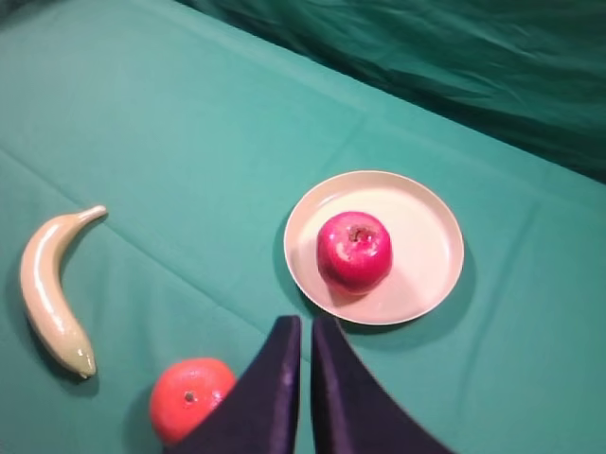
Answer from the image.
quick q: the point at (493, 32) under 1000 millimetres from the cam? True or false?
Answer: true
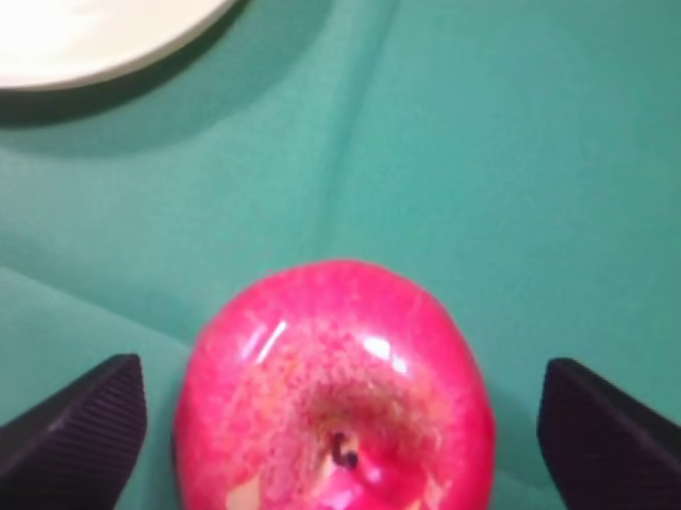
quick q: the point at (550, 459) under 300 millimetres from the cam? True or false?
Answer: true
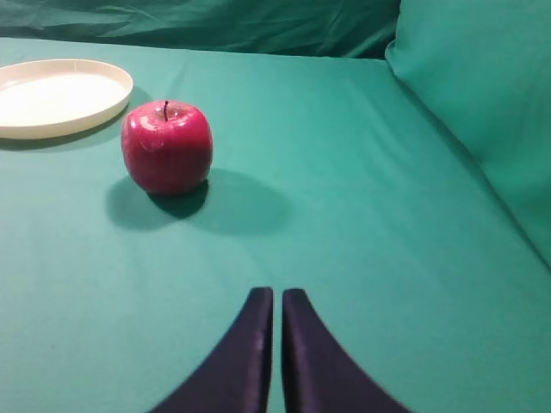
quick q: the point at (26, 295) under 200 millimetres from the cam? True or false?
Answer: false
